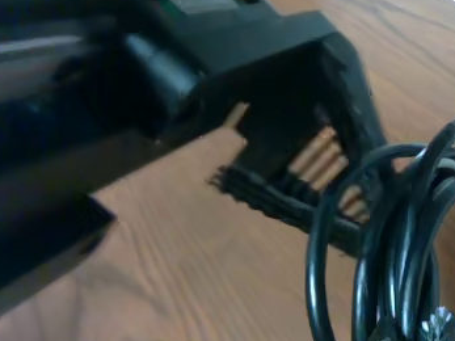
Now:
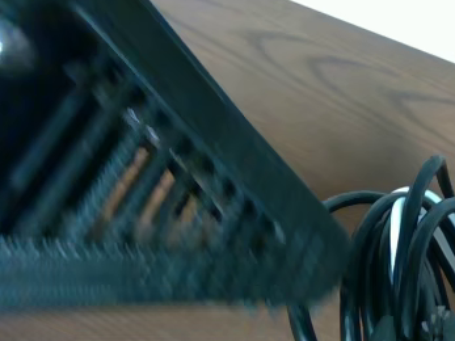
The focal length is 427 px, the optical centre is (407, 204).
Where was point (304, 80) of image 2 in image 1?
out of view
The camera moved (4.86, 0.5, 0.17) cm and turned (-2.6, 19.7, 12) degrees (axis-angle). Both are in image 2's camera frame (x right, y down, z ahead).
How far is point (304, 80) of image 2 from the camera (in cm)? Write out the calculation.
Match in image 1: out of view, so can't triangulate
Estimated depth ~ 48.1 cm
